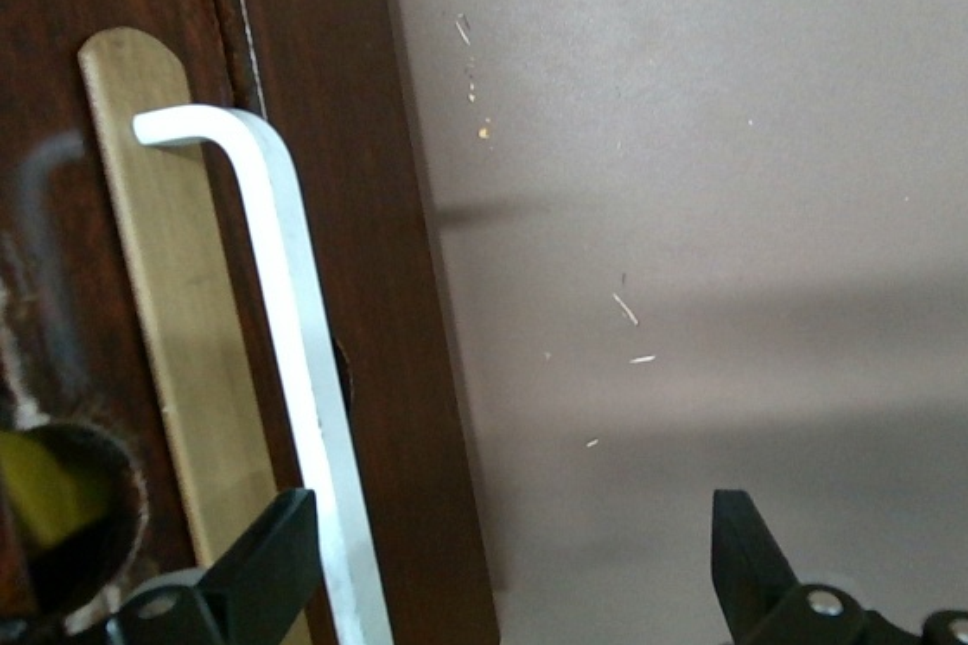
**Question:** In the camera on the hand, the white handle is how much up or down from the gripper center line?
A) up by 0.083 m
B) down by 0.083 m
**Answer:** A)

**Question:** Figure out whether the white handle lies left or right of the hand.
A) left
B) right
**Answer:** A)

